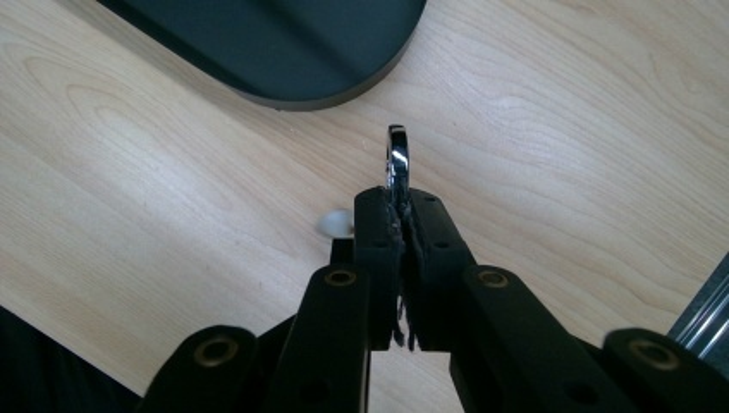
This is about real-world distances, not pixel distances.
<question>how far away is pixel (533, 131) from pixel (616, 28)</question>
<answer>0.082 m</answer>
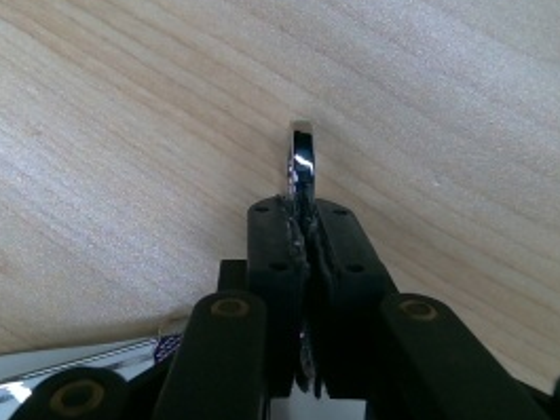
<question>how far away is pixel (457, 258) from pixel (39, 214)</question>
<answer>0.101 m</answer>
